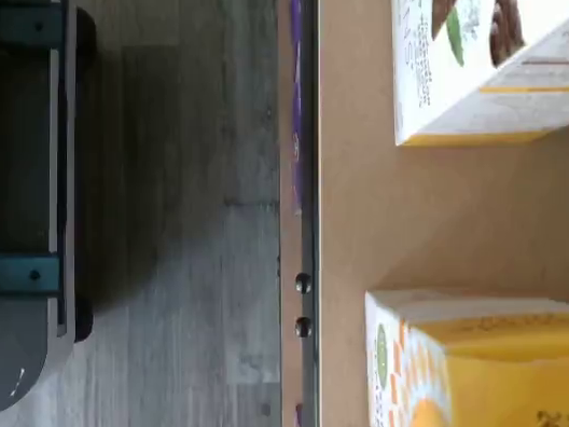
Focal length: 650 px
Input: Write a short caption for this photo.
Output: Cartons on a shelf above a grey floor
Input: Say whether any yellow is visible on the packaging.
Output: Yes, there is yellow on the packaging.
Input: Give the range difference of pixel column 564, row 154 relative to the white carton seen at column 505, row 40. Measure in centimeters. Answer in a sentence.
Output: Seen from the camera, pixel column 564, row 154 lies further off than the white carton seen at column 505, row 40 by about 12.4 centimetres.
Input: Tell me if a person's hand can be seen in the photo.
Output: No, no hand visible
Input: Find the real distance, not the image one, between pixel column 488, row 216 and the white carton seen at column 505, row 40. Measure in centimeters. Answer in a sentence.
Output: From pixel column 488, row 216 to the white carton seen at column 505, row 40 it is 13.2 centimetres.
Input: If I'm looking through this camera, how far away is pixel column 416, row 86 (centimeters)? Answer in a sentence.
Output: The distance between the camera and pixel column 416, row 86 comes out to 21.2 centimetres.
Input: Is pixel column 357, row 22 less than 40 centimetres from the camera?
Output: Yep
